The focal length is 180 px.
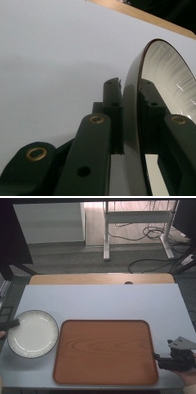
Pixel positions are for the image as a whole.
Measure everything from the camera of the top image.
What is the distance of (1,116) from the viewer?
17.1cm

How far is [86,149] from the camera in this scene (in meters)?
0.060

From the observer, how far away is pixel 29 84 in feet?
0.662

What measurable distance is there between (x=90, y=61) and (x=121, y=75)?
55 mm

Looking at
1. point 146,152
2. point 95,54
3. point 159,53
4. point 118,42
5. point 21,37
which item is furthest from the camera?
point 118,42

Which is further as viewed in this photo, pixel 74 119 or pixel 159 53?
pixel 74 119

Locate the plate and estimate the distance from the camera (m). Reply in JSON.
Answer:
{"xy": [170, 87], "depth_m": 0.190}

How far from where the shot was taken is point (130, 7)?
522 millimetres

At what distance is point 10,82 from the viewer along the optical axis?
0.632ft

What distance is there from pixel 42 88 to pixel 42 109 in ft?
0.086

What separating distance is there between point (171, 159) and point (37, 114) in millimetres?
152

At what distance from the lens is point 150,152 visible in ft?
0.283

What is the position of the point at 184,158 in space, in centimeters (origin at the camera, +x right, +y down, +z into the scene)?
(2.8, 2.0, 5.5)

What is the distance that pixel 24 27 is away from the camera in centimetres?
24.3

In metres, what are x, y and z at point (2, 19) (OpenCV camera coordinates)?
(-0.120, -0.099, 0.233)

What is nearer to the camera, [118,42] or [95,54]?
[95,54]

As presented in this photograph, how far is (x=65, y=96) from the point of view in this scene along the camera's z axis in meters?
0.215

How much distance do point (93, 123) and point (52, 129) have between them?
12.2 cm
